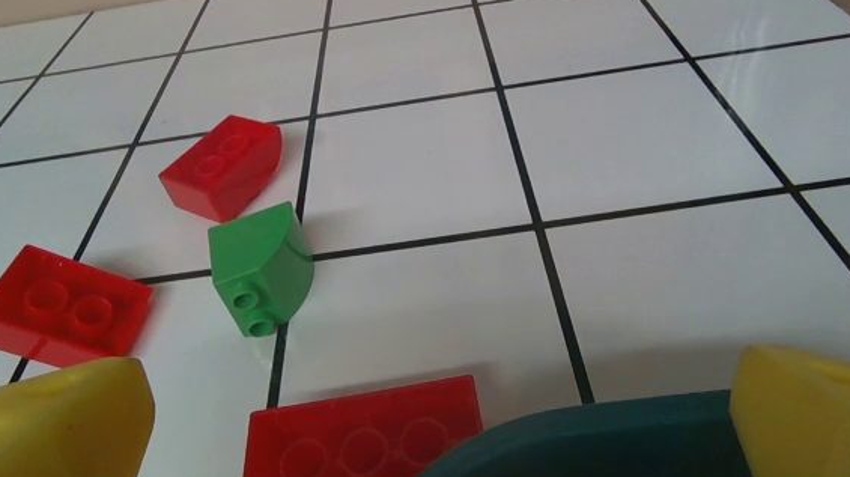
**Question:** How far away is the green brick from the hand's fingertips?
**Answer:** Around 12.0cm.

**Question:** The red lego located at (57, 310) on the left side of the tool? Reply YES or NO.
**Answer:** YES.

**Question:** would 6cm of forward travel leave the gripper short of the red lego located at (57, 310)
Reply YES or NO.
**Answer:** YES.

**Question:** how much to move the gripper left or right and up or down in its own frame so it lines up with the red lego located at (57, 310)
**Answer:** 12.9cm to the left, 6.3cm down.

